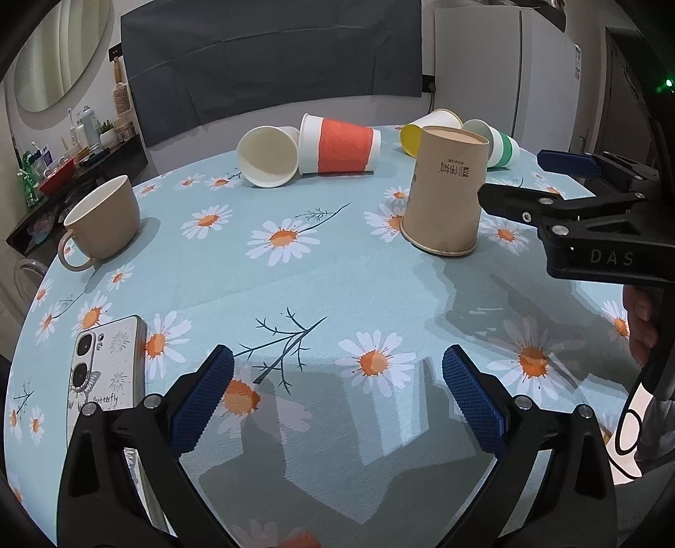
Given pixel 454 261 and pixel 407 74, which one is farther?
pixel 407 74

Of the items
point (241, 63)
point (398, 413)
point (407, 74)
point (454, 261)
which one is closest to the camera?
point (398, 413)

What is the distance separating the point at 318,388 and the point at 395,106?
114.0 centimetres

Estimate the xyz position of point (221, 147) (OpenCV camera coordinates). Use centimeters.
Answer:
(-43.2, -47.6, 82.4)

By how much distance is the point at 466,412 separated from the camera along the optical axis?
81 millimetres

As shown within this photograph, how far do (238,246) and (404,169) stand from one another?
0.226 meters

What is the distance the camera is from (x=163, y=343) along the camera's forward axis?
142 millimetres

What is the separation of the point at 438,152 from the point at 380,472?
0.604ft

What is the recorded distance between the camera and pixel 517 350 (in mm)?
127

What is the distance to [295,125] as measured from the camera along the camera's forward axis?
0.864 meters

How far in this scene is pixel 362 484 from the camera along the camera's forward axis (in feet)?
0.289

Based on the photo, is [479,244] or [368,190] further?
[368,190]

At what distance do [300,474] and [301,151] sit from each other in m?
0.281

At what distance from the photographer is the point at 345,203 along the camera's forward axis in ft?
0.815

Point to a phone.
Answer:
(106,371)

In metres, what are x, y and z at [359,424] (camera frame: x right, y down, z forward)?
(0.011, 0.072, 0.109)

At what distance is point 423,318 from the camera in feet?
0.495

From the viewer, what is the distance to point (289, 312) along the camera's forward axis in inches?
6.27
